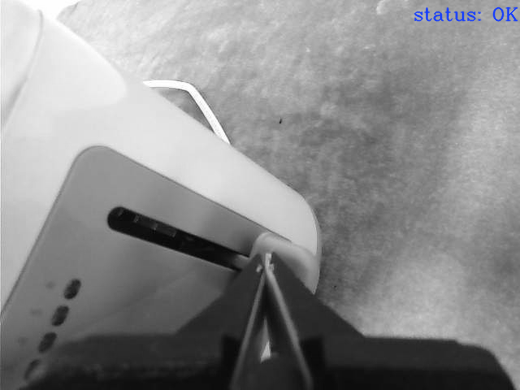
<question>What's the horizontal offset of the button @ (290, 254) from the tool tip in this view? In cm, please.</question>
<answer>right by 1 centimetre</answer>
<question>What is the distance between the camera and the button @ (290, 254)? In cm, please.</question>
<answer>15 centimetres</answer>
